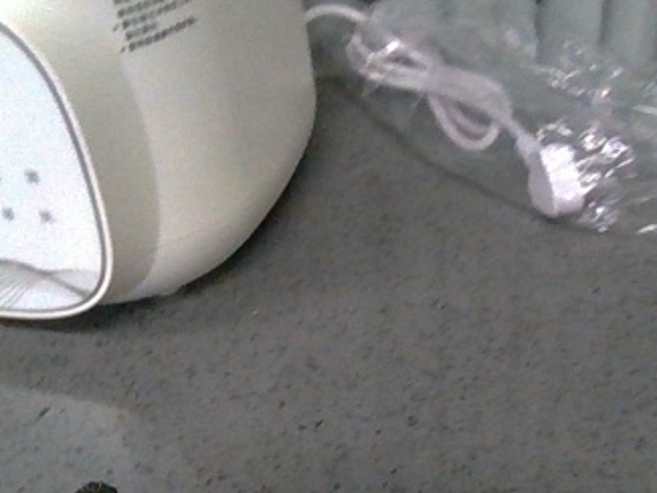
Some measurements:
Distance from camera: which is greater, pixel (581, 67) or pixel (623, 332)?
Pixel (581, 67)
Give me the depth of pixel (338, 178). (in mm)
443 millimeters
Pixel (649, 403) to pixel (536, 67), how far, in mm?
188 millimeters
